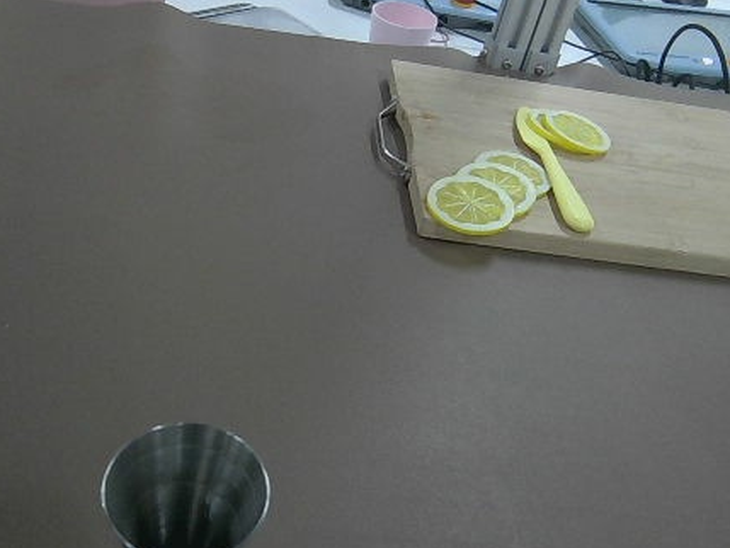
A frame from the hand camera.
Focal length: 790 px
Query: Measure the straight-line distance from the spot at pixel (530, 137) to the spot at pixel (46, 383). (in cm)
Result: 41.3 cm
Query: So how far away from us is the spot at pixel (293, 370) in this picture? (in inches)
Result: 16.8 in
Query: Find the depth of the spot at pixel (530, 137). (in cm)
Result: 63.2 cm
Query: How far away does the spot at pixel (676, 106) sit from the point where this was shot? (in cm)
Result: 75.4 cm
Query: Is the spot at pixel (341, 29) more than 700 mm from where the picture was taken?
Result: yes
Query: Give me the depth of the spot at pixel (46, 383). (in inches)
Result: 15.1 in
